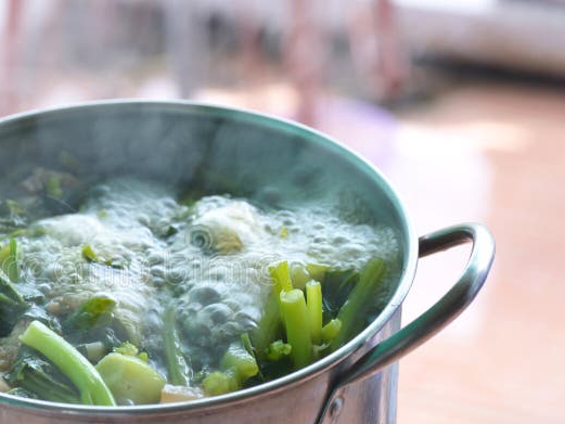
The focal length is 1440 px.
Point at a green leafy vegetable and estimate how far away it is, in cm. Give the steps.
Pixel: (68, 363)
Edge pixels: (29, 325), (114, 405)
Apparent size = sqrt((114 - 29)^2 + (405 - 325)^2) = 117 px
Actual size: about 4.6 cm
Distance = focal length * actual size / apparent size = 1440 * 4.6 / 117 = 56.6 cm
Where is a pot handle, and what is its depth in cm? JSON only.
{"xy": [413, 328], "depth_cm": 55.0}
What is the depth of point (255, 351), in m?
0.604
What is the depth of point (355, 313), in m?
0.619
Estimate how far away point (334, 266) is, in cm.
65.1
